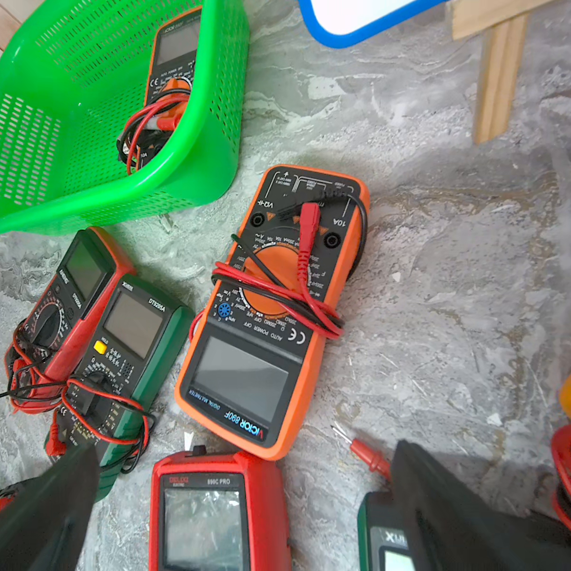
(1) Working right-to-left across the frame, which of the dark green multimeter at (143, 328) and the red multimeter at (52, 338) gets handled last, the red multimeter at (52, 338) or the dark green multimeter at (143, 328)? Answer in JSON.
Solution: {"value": "the red multimeter"}
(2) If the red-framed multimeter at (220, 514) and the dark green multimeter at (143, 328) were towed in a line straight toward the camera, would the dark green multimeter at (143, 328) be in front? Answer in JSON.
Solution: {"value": "no"}
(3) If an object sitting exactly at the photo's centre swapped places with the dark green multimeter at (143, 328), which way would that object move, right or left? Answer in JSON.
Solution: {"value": "left"}
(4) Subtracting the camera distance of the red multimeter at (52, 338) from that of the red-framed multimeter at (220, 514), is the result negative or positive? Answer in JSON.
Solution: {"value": "negative"}
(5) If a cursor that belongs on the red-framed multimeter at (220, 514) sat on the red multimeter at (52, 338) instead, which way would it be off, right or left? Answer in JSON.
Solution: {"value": "left"}
